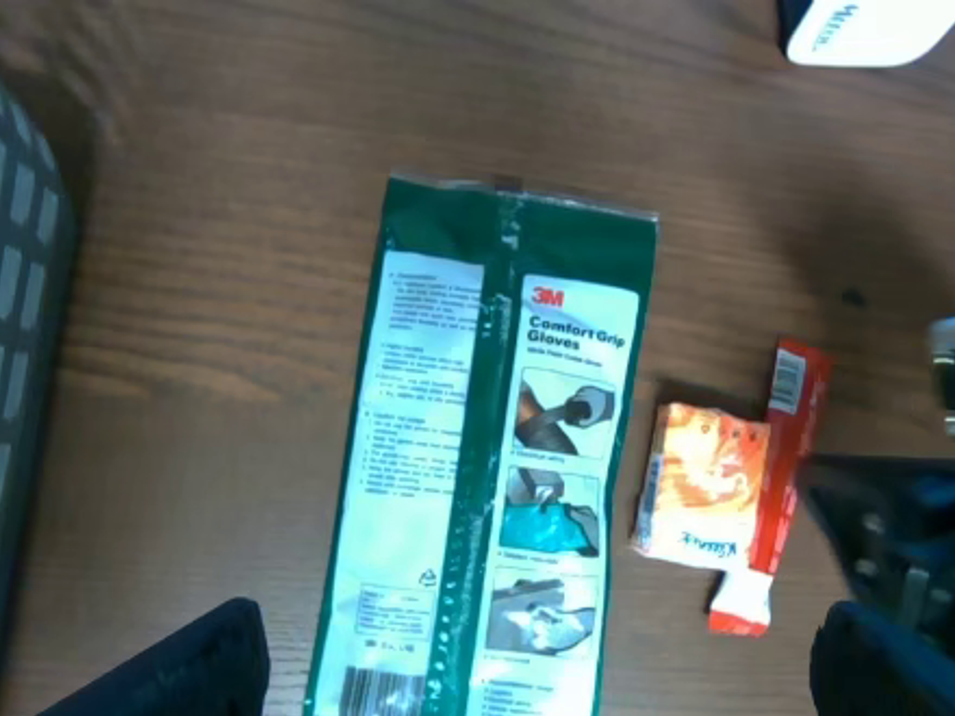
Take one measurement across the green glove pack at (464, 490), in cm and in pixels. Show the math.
True size: about 12.7 cm
Opposite edges: (344, 475), (609, 508)
Size in pixels = sqrt((609 - 344)^2 + (508 - 475)^2) = 267 px
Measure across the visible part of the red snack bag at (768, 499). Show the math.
True size: about 15.5 cm
Opposite edges: (735, 635), (806, 346)
Size in pixels = sqrt((806 - 735)^2 + (635 - 346)^2) = 298 px
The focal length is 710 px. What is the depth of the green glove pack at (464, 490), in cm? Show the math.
Depth = focal length * true size / size in pixels = 710 * 12.7 / 267 = 33.8 cm
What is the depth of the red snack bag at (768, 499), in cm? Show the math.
Depth = focal length * true size / size in pixels = 710 * 15.5 / 298 = 36.9 cm
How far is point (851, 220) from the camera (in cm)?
39.5
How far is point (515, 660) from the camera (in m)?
0.327
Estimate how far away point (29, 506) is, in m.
0.316
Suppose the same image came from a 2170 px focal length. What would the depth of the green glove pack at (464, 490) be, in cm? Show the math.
Depth = focal length * true size / size in pixels = 2170 * 12.7 / 267 = 103.2 cm
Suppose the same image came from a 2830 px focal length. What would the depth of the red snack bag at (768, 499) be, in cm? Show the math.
Depth = focal length * true size / size in pixels = 2830 * 15.5 / 298 = 147.2 cm
